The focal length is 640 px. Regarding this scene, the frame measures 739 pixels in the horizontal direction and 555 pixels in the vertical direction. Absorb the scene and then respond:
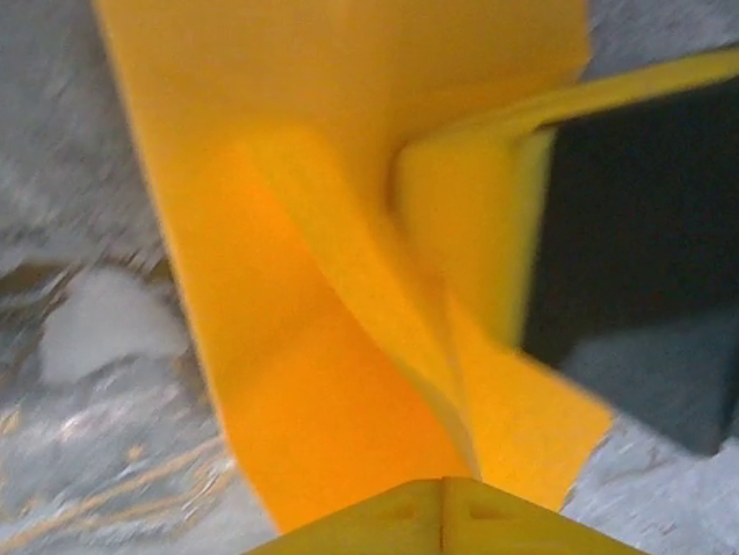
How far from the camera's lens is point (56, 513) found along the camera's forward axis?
0.11 m

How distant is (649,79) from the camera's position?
10.0 cm

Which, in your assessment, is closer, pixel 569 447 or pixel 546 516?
pixel 546 516

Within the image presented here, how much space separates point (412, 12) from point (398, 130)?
2.1cm

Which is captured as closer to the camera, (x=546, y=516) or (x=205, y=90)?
(x=546, y=516)

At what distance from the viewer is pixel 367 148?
116 mm

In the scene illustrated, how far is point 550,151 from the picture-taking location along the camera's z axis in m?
0.09

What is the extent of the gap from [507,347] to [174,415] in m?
0.06

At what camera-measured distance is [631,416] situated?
9.5 cm

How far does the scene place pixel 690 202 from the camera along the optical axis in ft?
0.26

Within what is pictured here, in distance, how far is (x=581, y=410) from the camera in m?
0.17

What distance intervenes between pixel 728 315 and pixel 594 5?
0.273 ft

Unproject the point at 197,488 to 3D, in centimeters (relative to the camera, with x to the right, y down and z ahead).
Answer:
(-3.2, 3.9, 12.2)

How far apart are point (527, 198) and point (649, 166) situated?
1.7cm

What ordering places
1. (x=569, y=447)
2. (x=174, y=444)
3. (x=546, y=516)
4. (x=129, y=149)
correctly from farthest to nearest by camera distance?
(x=569, y=447), (x=174, y=444), (x=129, y=149), (x=546, y=516)

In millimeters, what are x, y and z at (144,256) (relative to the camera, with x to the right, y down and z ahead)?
(-35, -3, 103)

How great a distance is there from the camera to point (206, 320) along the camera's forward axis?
11.0 cm

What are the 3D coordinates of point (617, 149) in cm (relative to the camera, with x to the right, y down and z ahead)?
(3.2, -1.7, 8.1)

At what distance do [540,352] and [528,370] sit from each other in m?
0.06

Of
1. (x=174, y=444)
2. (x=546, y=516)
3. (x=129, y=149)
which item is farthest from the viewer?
(x=174, y=444)

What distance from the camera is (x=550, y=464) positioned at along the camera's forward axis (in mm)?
173

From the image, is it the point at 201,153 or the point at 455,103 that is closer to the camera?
the point at 201,153
